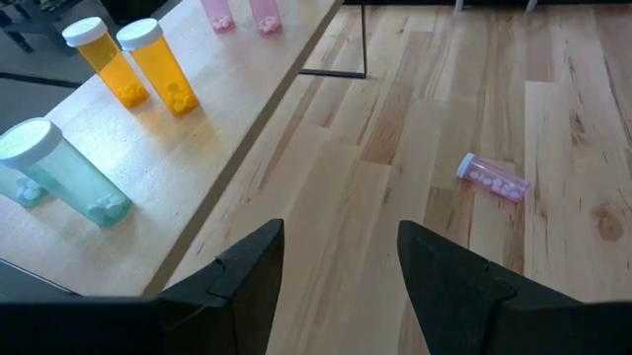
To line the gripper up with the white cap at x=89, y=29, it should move 16.3 cm left and 7.8 cm up.
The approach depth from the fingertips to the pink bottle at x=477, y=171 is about 20.8 cm.
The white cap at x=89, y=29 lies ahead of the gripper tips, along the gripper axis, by 13.6 cm.
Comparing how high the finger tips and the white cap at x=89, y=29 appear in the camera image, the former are lower.
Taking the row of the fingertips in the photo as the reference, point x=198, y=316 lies below it.
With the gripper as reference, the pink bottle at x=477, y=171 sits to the right.
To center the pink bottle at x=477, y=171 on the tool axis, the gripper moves 14.9 cm right and 4.5 cm down.
